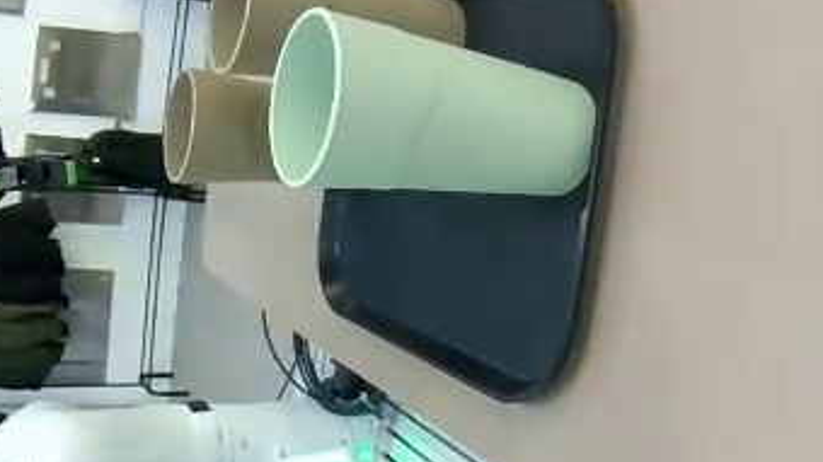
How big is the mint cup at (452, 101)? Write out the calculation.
Real size ≈ 17.1 cm
Edge pixels: (272, 96), (594, 106)
Size in pixels = √((594 - 272)² + (106 - 96)²) = 322 px
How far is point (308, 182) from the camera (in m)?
0.404
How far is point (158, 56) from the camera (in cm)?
414.8
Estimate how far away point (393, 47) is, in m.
0.386
